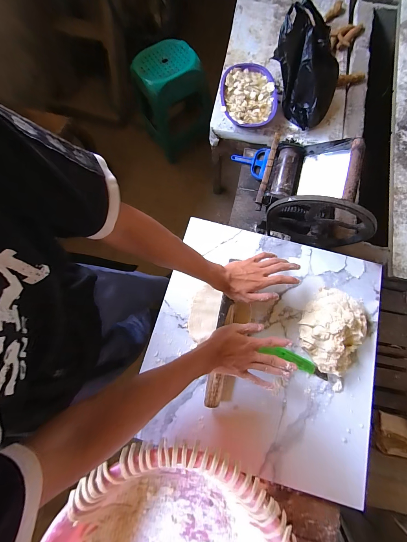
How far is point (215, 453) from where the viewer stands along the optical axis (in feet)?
1.460

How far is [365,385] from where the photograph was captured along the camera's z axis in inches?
20.75

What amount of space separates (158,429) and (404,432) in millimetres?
841

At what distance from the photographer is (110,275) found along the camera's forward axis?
65.4 centimetres

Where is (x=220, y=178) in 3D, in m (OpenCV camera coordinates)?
(0.112, -0.602, 1.469)

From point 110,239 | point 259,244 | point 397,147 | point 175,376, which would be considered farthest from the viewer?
point 397,147

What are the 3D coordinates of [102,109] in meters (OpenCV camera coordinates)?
(-0.667, -1.095, 1.546)

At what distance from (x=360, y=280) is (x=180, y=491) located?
0.592 meters

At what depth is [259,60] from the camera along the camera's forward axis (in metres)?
0.984

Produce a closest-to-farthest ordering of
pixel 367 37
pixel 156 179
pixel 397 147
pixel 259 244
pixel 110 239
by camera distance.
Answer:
pixel 110 239 < pixel 259 244 < pixel 397 147 < pixel 367 37 < pixel 156 179

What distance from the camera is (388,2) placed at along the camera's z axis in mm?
970

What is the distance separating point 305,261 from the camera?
58.5 centimetres

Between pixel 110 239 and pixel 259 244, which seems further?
pixel 259 244

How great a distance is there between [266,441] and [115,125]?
1.808 m

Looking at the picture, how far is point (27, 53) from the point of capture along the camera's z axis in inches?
53.23

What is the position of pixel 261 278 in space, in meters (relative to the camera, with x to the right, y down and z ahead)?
(0.123, 0.009, 0.497)

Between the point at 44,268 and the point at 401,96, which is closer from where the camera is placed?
the point at 44,268

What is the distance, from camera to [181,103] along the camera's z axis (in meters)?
1.511

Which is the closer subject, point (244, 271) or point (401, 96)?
point (244, 271)

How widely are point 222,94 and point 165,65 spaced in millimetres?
432

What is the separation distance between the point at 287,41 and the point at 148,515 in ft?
4.457

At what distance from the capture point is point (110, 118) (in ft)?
4.957

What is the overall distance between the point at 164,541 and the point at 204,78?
1559 mm
